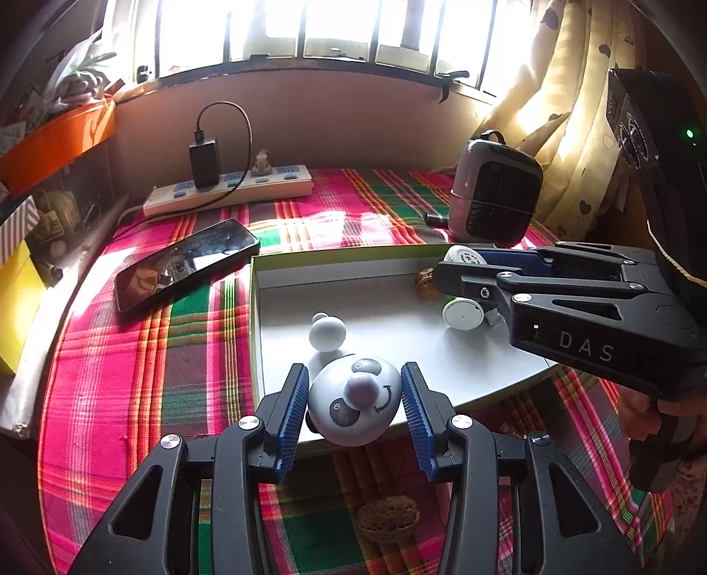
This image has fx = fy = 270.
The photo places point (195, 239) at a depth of 26 centimetres.
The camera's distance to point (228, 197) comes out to 33 centimetres.
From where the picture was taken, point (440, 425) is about 8 centimetres away.
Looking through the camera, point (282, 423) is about 8 centimetres away.
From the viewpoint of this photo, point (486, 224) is 29 centimetres away.
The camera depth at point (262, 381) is 16 centimetres.
